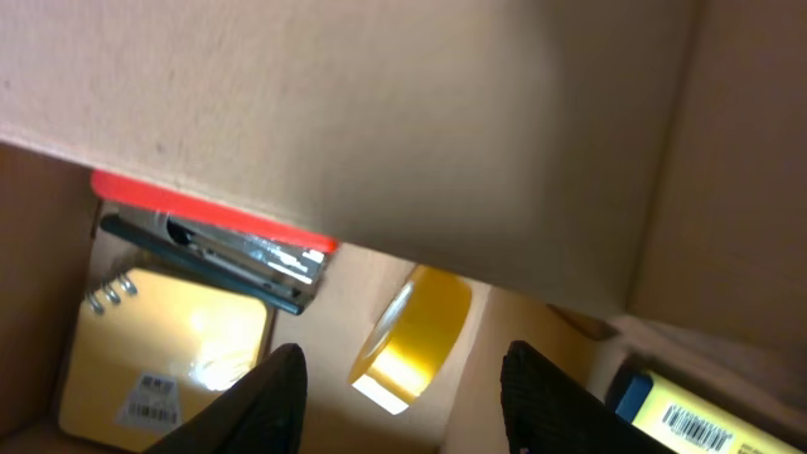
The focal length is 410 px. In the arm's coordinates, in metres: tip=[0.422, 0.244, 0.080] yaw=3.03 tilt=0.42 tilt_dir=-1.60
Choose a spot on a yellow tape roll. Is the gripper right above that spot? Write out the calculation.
Yellow tape roll: at (419, 327)
Going straight down, the gripper lands at: (404, 329)
Offset right in the picture ≈ 0.004 m
Offset up in the picture ≈ 0.000 m
Picture right, in the arm's axes = (cos(yaw), sin(yaw)) = (cos(3.03), sin(3.03)) = (-0.994, 0.111)
Picture up, in the arm's axes = (-sin(yaw), cos(yaw)) = (-0.111, -0.994)
Move = offset right × picture right + offset up × picture up = 0.004 × (-0.994, 0.111) + 0.000 × (-0.111, -0.994) = (-0.004, 0.000) m
Target = tip + move = (0.422, 0.244) + (-0.004, 0.000) = (0.418, 0.244) m
Distance to move = √((-0.004)² + 0.000²) = 0.004 m
Lined up (within 0.02 m)? 0.004 < 0.02, so yes
